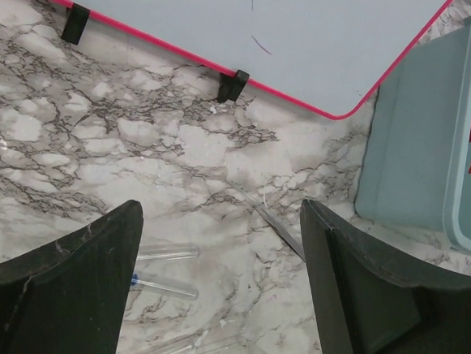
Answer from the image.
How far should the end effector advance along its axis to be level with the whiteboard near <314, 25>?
approx. 0.232 m
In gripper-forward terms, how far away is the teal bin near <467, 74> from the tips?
approx. 0.243 m
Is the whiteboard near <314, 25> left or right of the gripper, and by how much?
right by 0.080 m
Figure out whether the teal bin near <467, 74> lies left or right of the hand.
right
